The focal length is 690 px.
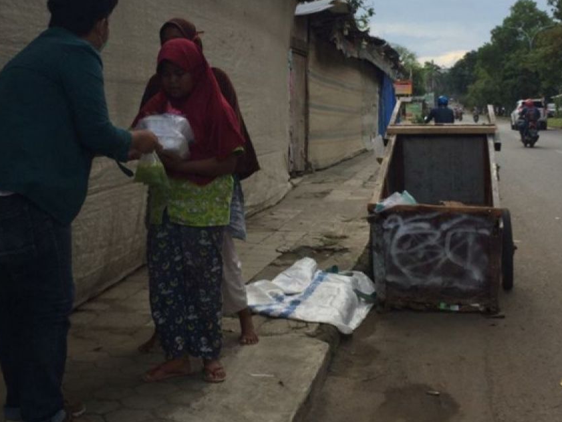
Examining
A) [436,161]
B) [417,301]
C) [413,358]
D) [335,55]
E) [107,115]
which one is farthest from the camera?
[335,55]

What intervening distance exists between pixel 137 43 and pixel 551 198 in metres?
7.28

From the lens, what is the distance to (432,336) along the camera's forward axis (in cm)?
442

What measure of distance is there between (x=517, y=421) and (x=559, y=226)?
527cm

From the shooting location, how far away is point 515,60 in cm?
6624

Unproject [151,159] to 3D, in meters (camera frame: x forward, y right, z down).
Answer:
(2.90, -0.55, -0.22)

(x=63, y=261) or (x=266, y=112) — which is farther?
(x=266, y=112)

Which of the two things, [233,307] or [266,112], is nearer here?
[233,307]

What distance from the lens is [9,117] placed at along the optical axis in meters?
2.35

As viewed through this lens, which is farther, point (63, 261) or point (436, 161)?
point (436, 161)

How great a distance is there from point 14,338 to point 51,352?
0.75 feet

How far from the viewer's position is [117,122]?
485cm

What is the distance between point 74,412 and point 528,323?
121 inches

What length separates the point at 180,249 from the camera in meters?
3.29

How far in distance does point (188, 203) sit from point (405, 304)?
2.22m

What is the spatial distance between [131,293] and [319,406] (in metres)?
1.92

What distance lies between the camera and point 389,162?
251 inches

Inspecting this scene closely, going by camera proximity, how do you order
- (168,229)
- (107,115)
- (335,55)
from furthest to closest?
(335,55) → (168,229) → (107,115)

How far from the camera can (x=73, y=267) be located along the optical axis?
14.1 ft

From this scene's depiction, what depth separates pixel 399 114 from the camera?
8028 millimetres

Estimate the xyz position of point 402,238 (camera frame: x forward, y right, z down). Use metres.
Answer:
(4.75, 0.84, 0.19)

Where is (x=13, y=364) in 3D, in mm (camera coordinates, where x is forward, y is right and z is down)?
(2718, -1065, 609)

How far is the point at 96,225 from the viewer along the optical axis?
15.0ft
